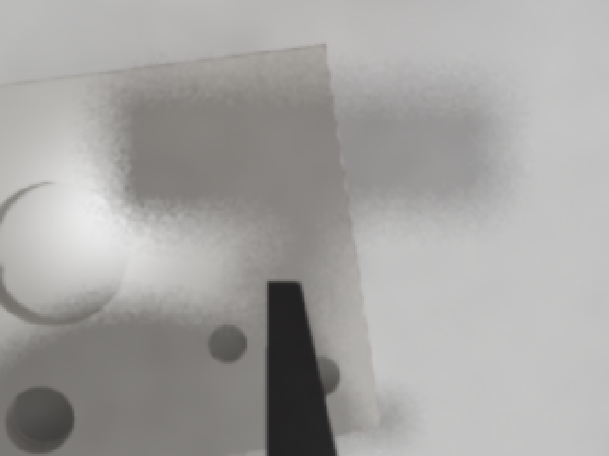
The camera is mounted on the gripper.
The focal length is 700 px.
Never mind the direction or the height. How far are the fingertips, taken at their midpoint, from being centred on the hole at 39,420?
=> 0.033m.
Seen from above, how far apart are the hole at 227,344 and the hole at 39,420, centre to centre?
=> 0.042m.
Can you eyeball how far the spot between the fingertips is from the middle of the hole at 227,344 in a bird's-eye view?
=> 0.027m.
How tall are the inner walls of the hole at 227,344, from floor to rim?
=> 0.004m.
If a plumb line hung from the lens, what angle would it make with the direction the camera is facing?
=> 10°.
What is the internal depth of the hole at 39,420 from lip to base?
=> 0.007m.
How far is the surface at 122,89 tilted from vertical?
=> 90°.
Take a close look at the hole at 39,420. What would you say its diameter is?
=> 0.014m.
